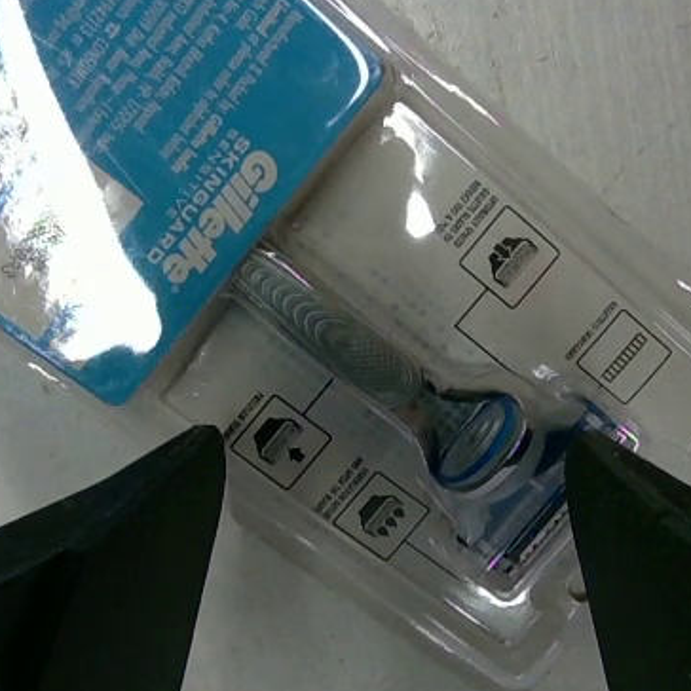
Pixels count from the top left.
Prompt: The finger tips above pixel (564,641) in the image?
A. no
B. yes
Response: B

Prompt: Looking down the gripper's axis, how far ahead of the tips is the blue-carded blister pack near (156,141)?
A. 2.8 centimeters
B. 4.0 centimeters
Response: A

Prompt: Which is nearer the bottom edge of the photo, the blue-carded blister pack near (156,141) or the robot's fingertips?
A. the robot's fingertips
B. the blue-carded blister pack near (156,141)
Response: A

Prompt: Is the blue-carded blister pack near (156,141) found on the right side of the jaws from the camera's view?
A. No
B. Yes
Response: A

